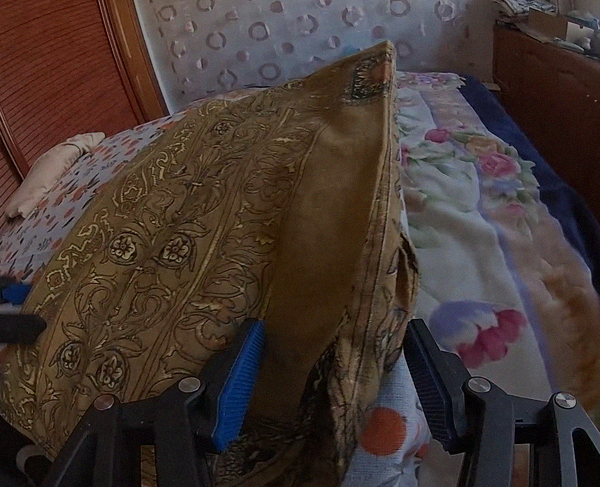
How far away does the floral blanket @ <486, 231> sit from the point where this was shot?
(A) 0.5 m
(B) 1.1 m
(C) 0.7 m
(A)
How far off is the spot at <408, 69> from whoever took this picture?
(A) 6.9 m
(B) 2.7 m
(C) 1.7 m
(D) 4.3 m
(C)
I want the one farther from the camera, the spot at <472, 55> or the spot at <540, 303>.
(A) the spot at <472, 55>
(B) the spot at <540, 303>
(A)
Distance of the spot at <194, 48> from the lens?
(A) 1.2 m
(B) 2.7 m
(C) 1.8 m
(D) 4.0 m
(C)
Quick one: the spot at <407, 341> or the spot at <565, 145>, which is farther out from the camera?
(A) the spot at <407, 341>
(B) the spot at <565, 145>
(B)
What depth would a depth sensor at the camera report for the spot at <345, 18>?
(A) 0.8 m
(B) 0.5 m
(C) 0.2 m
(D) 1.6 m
(D)
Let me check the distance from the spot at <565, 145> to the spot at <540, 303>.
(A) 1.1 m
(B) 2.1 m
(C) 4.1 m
(A)
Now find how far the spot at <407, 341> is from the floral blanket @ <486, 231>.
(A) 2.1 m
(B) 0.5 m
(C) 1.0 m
(B)
